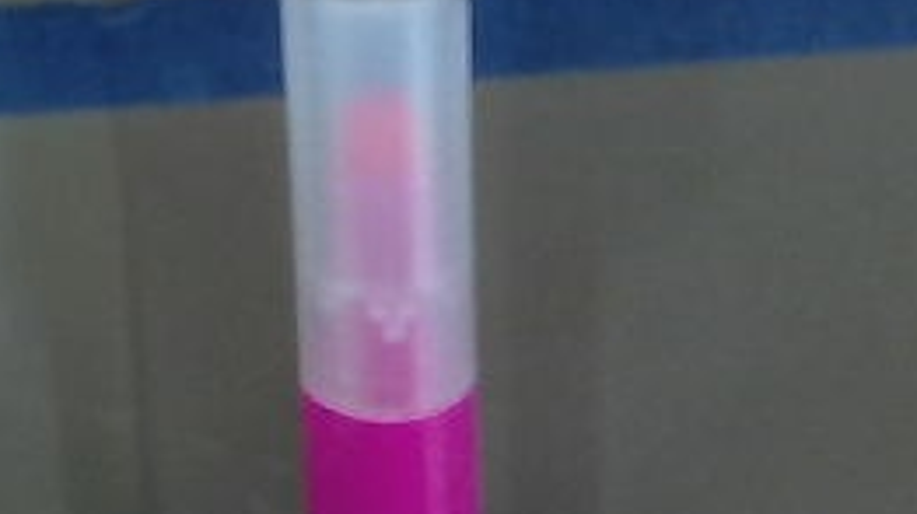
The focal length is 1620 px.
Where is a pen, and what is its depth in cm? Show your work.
Pixel: (372, 43)
Endpoints: (304, 443), (476, 436)
Apparent size = sqrt((476 - 304)**2 + (443 - 436)**2) = 172 px
Actual size ~ 1.5 cm
Depth = focal length * actual size / apparent size = 1620 * 1.5 / 172 = 14.1 cm
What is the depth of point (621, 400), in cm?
15.2
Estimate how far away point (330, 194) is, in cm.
13.8
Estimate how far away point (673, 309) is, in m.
0.15
